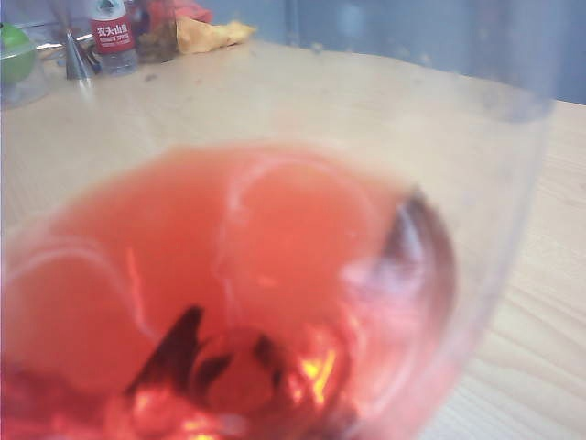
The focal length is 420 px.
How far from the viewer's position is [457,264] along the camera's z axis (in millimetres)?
258

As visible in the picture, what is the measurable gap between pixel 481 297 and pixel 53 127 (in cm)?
55.1

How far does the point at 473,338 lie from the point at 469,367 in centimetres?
2.0

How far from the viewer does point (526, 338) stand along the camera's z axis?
0.214 m

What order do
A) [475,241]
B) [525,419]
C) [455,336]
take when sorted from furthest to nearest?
[475,241], [455,336], [525,419]

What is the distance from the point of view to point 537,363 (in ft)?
0.661

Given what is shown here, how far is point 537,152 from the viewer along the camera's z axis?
397 mm

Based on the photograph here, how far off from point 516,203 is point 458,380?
18.3cm

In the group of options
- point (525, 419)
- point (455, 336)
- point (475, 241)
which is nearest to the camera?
point (525, 419)

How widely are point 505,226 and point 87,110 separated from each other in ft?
1.869

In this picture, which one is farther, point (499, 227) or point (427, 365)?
point (499, 227)

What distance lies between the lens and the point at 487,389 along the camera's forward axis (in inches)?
7.54

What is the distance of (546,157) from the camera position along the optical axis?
0.388m

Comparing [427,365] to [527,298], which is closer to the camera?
[427,365]

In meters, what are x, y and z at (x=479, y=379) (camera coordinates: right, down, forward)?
(0.085, 0.075, 0.196)

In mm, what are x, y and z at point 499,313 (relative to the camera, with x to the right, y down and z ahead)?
(111, 52, 230)

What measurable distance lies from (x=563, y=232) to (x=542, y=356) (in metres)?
0.121

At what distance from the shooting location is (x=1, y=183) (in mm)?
411

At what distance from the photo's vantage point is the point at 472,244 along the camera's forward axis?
27.5 centimetres

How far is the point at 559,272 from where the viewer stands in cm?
25.5

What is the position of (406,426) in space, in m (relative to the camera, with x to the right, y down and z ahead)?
(0.045, 0.086, 0.173)

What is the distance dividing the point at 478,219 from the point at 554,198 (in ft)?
0.253

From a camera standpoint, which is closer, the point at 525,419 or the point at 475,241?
the point at 525,419
